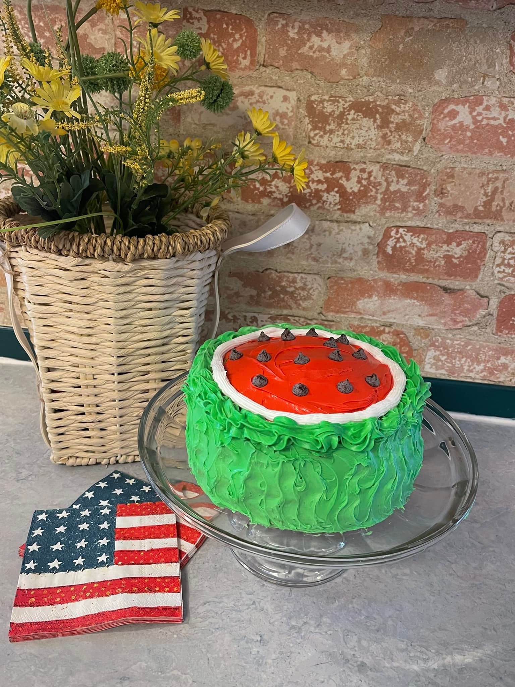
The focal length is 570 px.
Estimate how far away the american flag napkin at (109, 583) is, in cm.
79.2
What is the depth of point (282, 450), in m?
0.682
